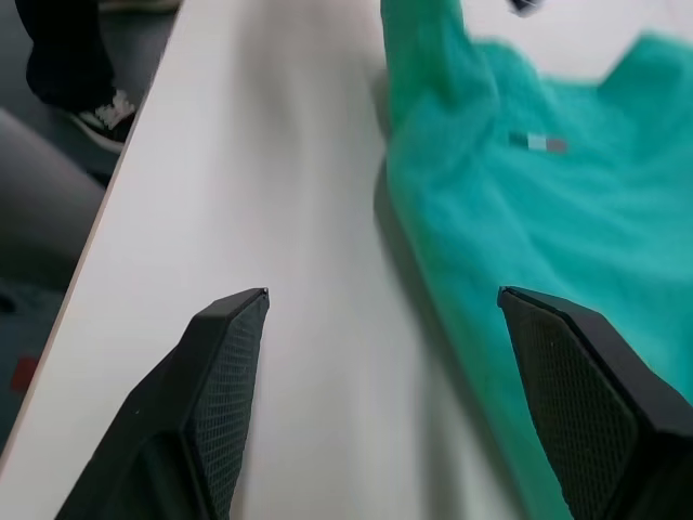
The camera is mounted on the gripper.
[request] Tell me the distance from the viewpoint to the point at column 354, row 375. Give it in centimeters.
[reply] 13.4
[request] Tell me the distance from the viewpoint to the point at column 571, row 257. Give it in centimeters.
[reply] 16.9
[request] Tell me the distance from the viewpoint to the point at column 551, row 455. Give it in centimeters.
[reply] 7.7
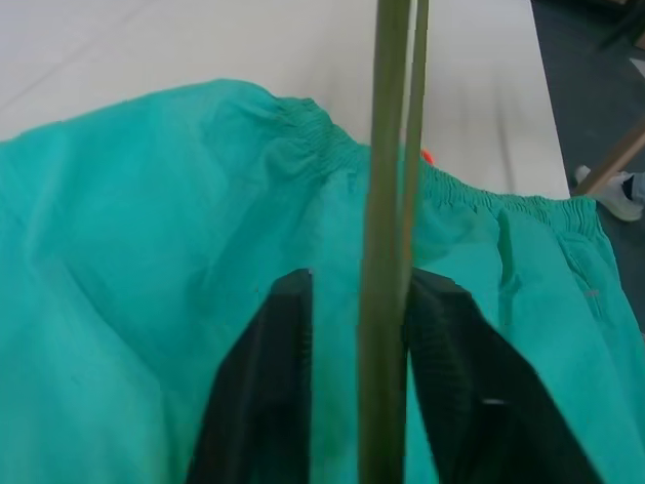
[request] Tell me the distance from the viewpoint to the point at column 68, row 78. Give it in centimeters.
[reply] 27.2
[request] Tell me the distance from the viewpoint to the point at column 623, row 331. Give it in centimeters.
[reply] 20.3
[request] Tell me the distance from the viewpoint to the point at column 182, row 432. Give it in centimeters.
[reply] 13.7
